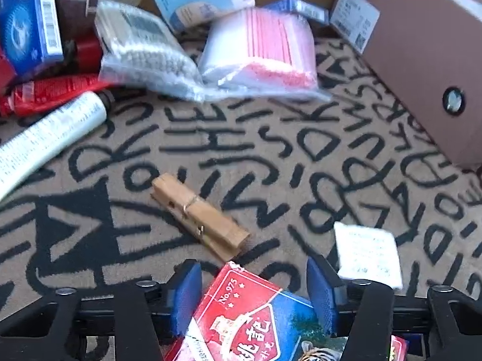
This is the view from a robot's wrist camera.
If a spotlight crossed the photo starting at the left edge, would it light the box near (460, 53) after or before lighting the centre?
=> After.
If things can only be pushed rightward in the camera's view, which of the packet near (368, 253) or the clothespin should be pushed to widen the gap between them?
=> The packet.
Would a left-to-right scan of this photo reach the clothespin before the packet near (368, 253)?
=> Yes.
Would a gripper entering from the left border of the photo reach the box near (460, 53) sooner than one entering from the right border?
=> No.
